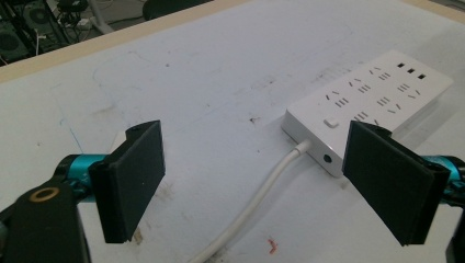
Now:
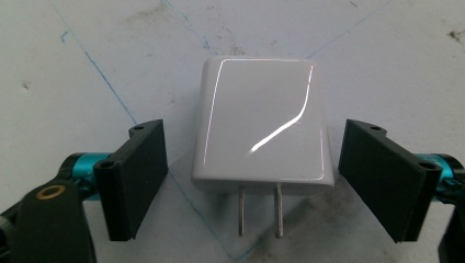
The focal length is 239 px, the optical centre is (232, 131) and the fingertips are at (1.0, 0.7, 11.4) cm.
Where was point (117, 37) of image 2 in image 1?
[87, 122]
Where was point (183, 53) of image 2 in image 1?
[117, 129]
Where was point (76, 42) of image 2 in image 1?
[67, 124]
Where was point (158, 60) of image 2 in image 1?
[104, 133]
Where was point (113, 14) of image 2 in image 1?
[88, 110]
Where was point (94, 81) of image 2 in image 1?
[71, 143]
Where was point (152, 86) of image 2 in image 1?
[98, 145]
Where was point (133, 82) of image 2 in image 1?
[90, 143]
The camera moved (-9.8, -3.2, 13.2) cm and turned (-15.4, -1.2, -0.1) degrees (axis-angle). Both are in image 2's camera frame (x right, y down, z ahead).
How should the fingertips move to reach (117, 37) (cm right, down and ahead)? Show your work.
Same point in image 1: (87, 122)
Lens distortion: small, but the point shifts too little to triangulate reliably
Estimated depth ~ 13.2 cm
Right of the camera = (x - centre x) * depth / focal length = (117 - 232) * 13.2 / 239 = -6.4 cm
Down from the camera = (y - centre y) * depth / focal length = (37 - 131) * 13.2 / 239 = -5.2 cm
From the fingertips = (right, down, depth) - fingertips = (-6.4, -5.2, 13.2) - (1.0, 0.7, 11.4) = (-7.4, -5.9, 1.8) cm
Between the fingers? no
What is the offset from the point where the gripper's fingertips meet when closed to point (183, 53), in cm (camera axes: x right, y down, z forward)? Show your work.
Same point in image 1: (117, 129)
Lens distortion: small
With the camera's turn undone = (117, 129) rotated by (15.4, 1.2, 0.1) degrees = (119, 63)
Shift in x = 119 - 183 = -64 px
Pixels from centre = 119 - 232 = -113 px
Depth = (focal length * move right - pixels from centre * move ahead) / shift = (239 * (-9.8) - (-113) * 13.2) / (-64) = (-2342.2 - (-1491.6)) / (-64) = -850.6 / (-64) = 13.3 cm
Right of the camera = (x - centre x) * depth / focal length = (183 - 232) * 13.3 / 239 = -2.7 cm
Down from the camera = (y - centre y) * depth / focal length = (53 - 131) * 13.3 / 239 = -4.3 cm
From the fingertips = (right, down, depth) - fingertips = (-2.7, -4.3, 13.3) - (1.0, 0.7, 11.4) = (-3.7, -5.0, 1.9) cm
Between the fingers? no
